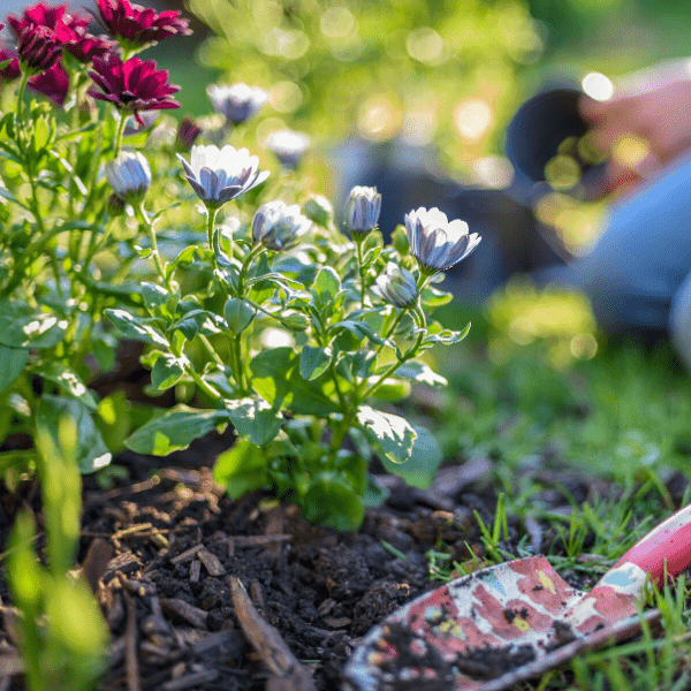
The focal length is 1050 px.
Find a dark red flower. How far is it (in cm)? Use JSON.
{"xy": [131, 84], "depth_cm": 53.6}
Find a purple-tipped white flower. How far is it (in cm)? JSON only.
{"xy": [221, 173], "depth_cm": 52.1}
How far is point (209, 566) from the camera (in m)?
0.57
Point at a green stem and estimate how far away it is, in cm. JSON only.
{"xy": [153, 245], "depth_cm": 55.3}
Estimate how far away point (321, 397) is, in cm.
59.3
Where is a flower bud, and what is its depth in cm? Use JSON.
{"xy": [279, 226], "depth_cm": 54.3}
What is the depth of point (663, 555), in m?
0.54
